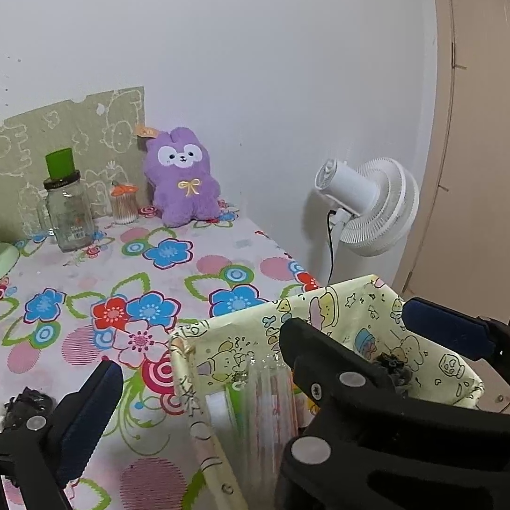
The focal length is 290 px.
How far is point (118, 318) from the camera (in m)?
0.349
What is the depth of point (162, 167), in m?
0.524
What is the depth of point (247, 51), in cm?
51.7
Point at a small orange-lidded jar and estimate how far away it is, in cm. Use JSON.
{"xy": [124, 201], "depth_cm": 54.5}
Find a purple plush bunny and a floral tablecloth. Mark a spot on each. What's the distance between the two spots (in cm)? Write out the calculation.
Purple plush bunny: pixel (181, 178), depth ≈ 52.4 cm
Floral tablecloth: pixel (112, 295), depth ≈ 38.6 cm
Offset across the image ≈ 23.1 cm
Depth offset = 52.4 - 38.6 = 13.8 cm
Straight-line distance = √(offset across the image² + depth offset²) = √(23.1² + 13.8²) = 26.9 cm
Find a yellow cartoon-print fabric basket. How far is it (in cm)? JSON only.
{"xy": [222, 463], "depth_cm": 12.7}
